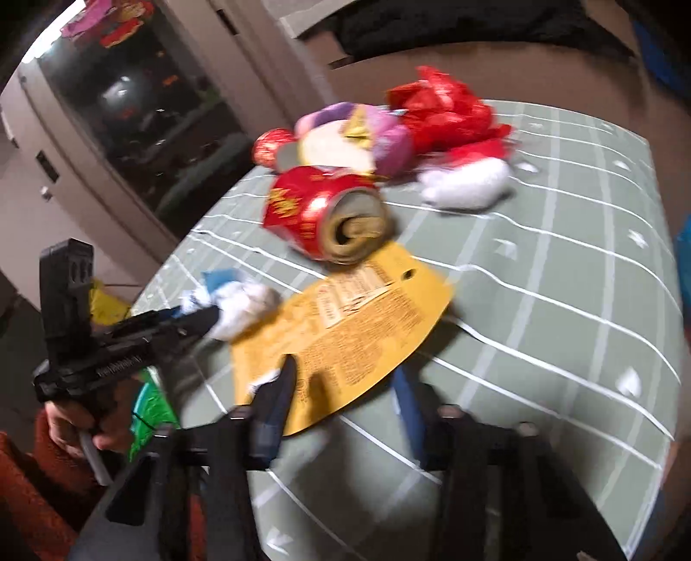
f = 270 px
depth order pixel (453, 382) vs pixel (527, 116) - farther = pixel (527, 116)
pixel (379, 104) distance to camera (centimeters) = 66.7
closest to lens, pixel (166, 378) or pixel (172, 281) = pixel (166, 378)
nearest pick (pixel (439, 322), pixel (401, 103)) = pixel (439, 322)
